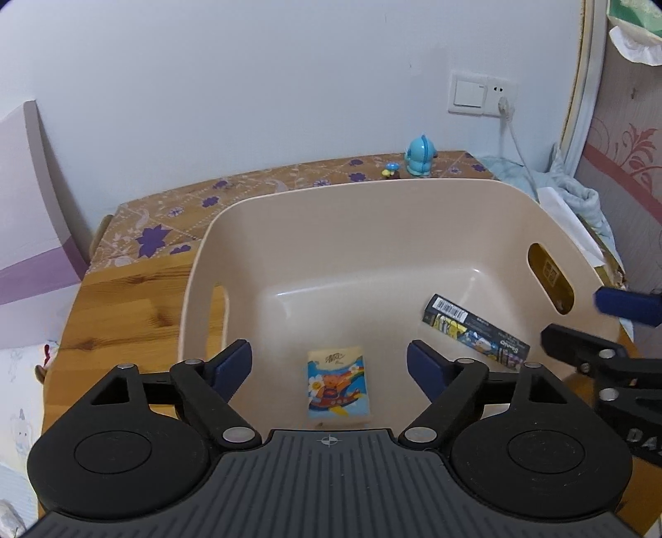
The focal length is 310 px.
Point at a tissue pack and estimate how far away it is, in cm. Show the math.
Position in the image: (337, 385)
Edges: (308, 386), (366, 381)
Span in pixels = √((366 − 308)² + (386 − 381)²) = 58 px
Actual span ≈ 4.6 cm
Depth = focal length × actual span / span in pixels = 310 × 4.6 / 58 = 24.6 cm
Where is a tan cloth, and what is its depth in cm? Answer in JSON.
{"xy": [257, 186], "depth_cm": 49.7}
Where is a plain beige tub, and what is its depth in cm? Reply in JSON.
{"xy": [372, 215], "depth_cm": 28.3}
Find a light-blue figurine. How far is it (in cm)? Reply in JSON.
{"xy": [420, 154], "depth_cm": 47.1}
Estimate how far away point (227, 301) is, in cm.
24.6
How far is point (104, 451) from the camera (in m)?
0.044
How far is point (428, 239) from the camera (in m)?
0.309
